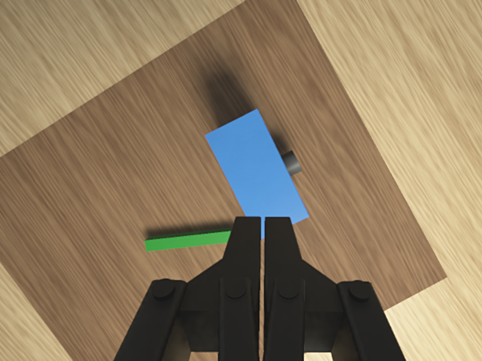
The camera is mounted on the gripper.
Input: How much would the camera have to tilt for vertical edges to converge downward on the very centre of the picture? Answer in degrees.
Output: 9 deg
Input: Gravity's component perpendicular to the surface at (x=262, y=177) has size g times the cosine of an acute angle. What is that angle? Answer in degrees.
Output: 0 deg
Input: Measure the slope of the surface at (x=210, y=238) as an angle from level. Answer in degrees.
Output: 0 deg
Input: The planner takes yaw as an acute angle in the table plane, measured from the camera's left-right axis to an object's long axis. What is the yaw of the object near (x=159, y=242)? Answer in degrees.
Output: 7 deg
